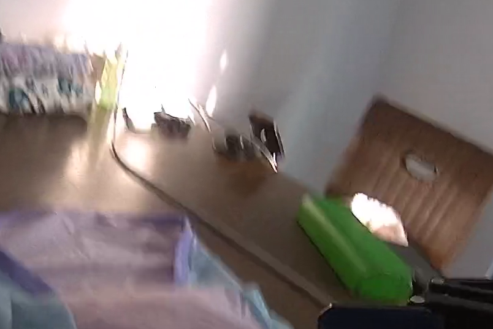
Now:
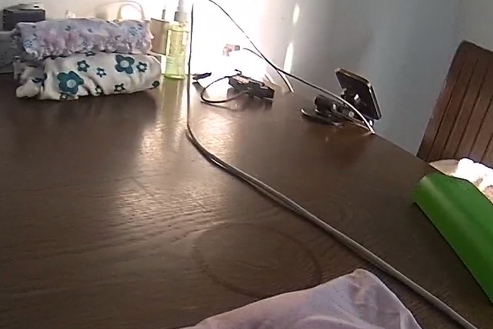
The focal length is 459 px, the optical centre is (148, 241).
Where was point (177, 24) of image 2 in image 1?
[115, 61]
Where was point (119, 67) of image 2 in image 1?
[60, 91]
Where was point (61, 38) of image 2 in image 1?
[15, 58]
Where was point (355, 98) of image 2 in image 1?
[262, 137]
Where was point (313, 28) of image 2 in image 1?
[237, 75]
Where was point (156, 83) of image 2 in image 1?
[89, 109]
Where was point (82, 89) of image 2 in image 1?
[27, 105]
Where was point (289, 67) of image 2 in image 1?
[210, 110]
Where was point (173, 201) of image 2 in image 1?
[95, 195]
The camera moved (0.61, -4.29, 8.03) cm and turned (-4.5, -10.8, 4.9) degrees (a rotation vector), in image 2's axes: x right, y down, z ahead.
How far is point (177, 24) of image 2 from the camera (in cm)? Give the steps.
In image 1: (115, 61)
Lens distortion: too large to triangulate
Depth by eye ≈ 63.6 cm
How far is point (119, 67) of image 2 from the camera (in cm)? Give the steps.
In image 1: (60, 91)
Lens distortion: too large to triangulate
Depth by eye ≈ 52.1 cm
